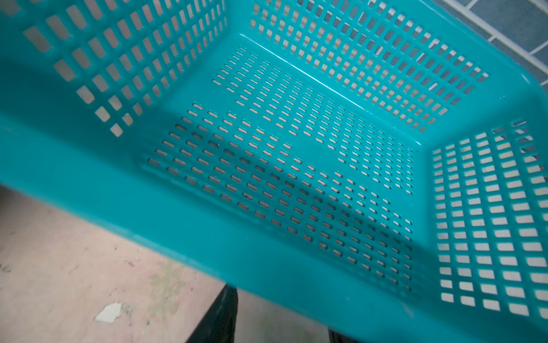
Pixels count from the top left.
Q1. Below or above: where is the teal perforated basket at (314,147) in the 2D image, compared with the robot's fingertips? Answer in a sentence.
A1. In the 2D image, the teal perforated basket at (314,147) is above the robot's fingertips.

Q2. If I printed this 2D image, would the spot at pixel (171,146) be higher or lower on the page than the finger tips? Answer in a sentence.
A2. The spot at pixel (171,146) is higher in the 2D image.

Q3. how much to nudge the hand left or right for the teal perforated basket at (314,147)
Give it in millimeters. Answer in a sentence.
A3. To line the gripper up with the teal perforated basket at (314,147), it needs to move 37 mm right.

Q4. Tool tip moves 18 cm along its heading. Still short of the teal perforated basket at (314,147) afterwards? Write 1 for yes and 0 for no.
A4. 0

